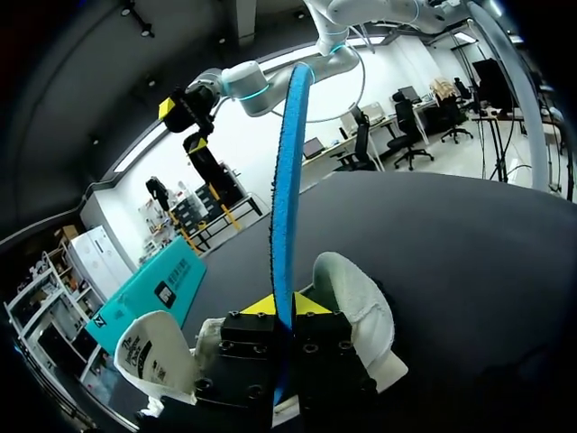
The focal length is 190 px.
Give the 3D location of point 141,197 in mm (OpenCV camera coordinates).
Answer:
(-2701, -449, 2758)

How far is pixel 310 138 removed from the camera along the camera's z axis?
2.916 meters

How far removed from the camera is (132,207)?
109.27 inches

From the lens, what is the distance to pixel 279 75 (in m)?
0.453

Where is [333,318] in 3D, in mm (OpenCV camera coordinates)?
(22, 46, 79)

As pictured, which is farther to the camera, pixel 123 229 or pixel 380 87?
pixel 380 87

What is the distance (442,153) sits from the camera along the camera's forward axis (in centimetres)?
209.0

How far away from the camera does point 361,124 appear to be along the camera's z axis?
6.725 ft

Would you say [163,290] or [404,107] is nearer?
[163,290]

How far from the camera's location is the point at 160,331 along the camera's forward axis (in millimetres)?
82

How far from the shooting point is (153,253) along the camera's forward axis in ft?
9.056

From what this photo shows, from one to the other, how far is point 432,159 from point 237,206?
2.927 m

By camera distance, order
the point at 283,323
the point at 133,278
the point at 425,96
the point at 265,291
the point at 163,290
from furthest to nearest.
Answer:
1. the point at 425,96
2. the point at 133,278
3. the point at 163,290
4. the point at 265,291
5. the point at 283,323

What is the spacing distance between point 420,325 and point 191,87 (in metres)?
0.586

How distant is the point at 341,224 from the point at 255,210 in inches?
100.13

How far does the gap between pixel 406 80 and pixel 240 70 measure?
4.735 m

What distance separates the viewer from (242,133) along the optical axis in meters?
2.803
